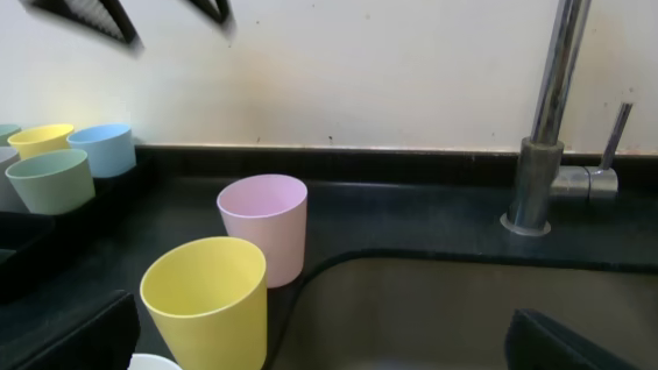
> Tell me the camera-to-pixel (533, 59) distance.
44.6 centimetres
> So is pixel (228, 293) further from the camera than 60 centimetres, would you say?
nope
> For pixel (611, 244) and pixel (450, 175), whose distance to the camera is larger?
pixel (450, 175)
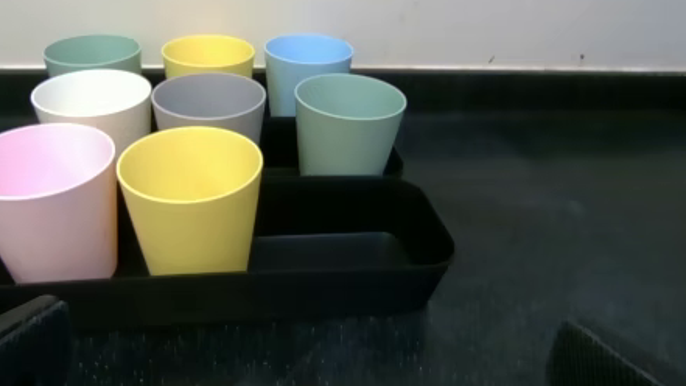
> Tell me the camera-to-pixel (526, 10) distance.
51.8 centimetres
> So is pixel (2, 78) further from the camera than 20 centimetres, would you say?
yep
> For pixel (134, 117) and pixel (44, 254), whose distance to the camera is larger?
pixel (134, 117)
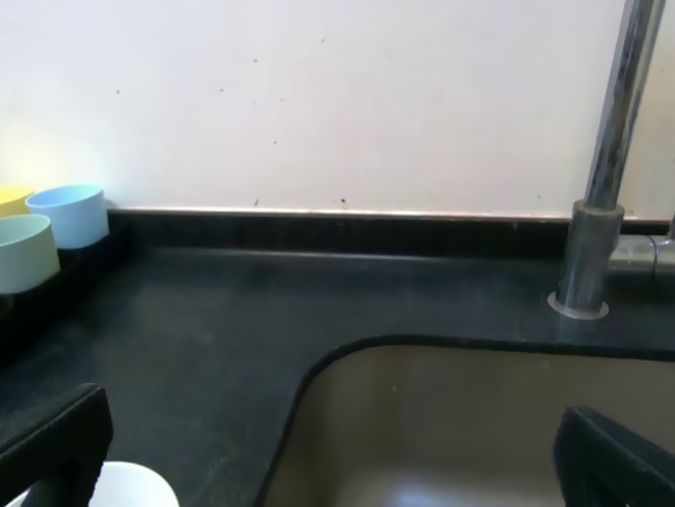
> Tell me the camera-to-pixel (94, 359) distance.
39.6 centimetres
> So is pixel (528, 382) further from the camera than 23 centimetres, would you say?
yep
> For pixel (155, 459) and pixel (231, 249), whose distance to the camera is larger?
pixel (231, 249)
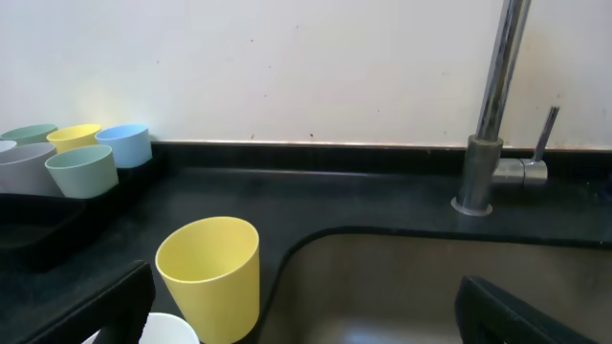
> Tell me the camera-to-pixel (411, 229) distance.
38.8 centimetres
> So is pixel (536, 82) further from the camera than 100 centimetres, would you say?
nope
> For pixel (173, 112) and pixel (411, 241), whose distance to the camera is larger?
pixel (173, 112)
